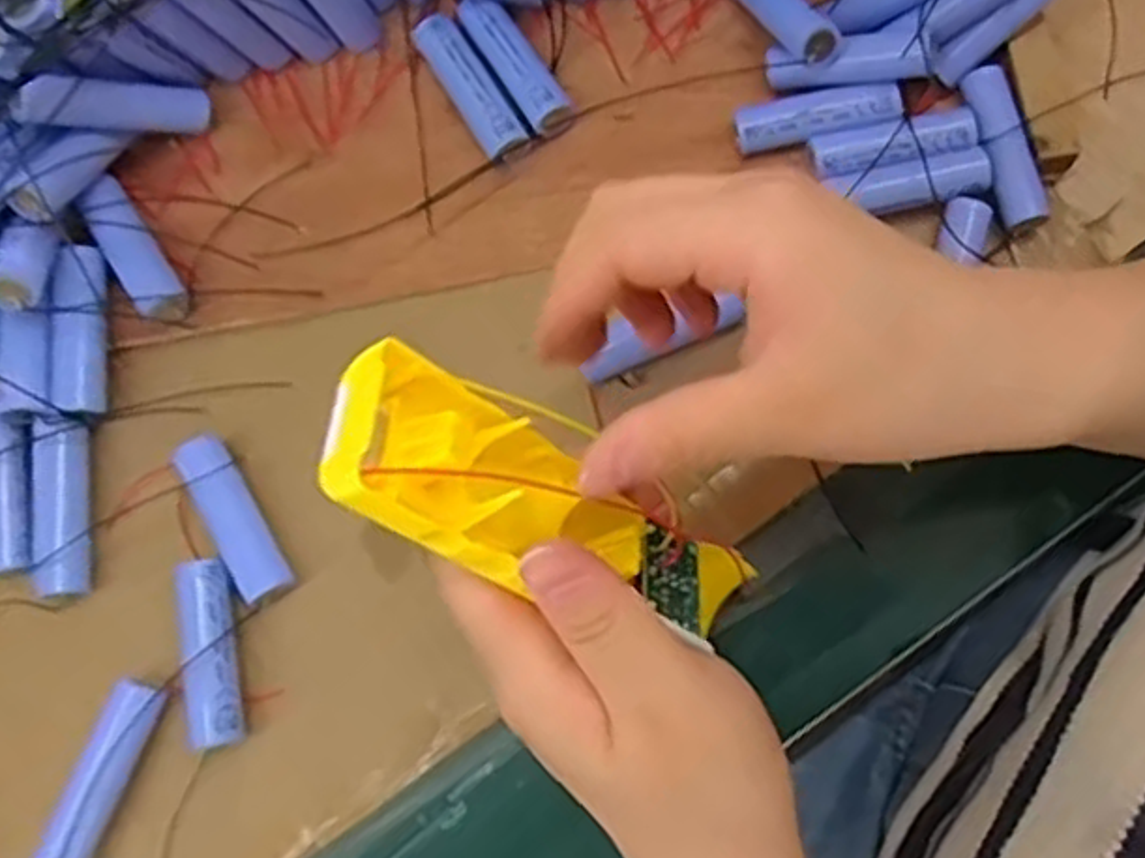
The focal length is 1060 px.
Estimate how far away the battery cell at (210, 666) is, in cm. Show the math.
Edges: (200, 558), (220, 748)
True size ≈ 7.0 cm
Size in the image = sqrt((220 - 200)^2 + (748 - 558)^2) = 191 px
Distance from the camera = focal length * true size / size in the image = 1060 * 7.0 / 191 = 38.8 cm
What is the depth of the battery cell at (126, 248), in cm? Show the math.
Edges: (91, 186), (175, 321)
True size ≈ 6.2 cm
Size in the image = sqrt((175 - 91)^2 + (321 - 186)^2) = 159 px
Distance from the camera = focal length * true size / size in the image = 1060 * 6.2 / 159 = 41.3 cm
